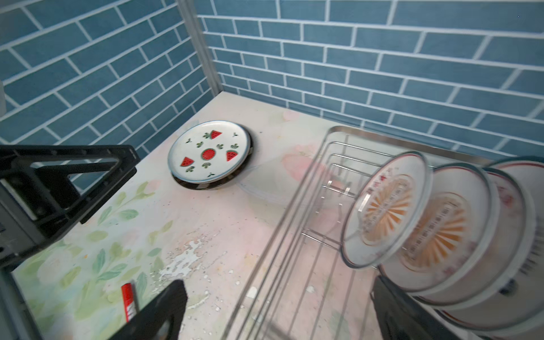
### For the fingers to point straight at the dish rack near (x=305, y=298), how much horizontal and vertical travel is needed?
right 5.0 cm; down 22.5 cm

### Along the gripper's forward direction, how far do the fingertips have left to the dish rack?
14.0 cm

